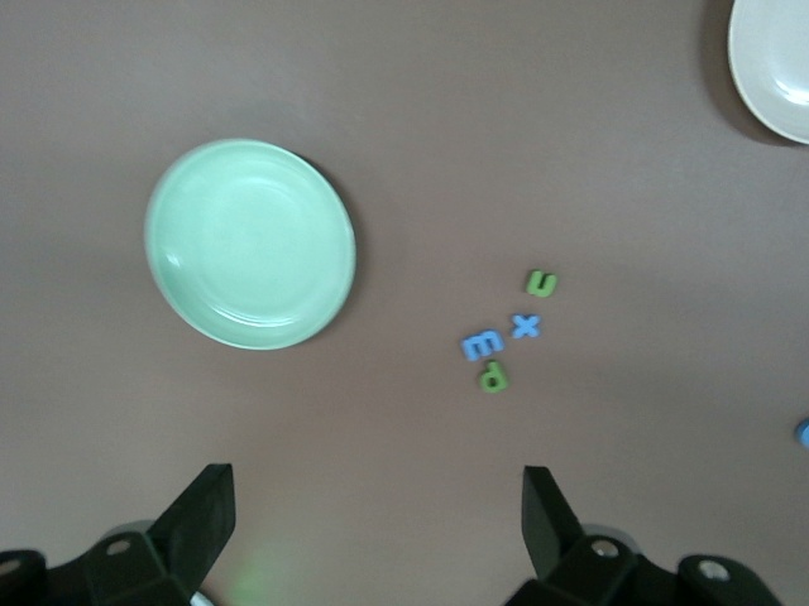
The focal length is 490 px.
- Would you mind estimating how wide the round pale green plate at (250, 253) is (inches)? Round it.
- 8 in.
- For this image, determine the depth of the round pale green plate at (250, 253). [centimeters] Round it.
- 49 cm.
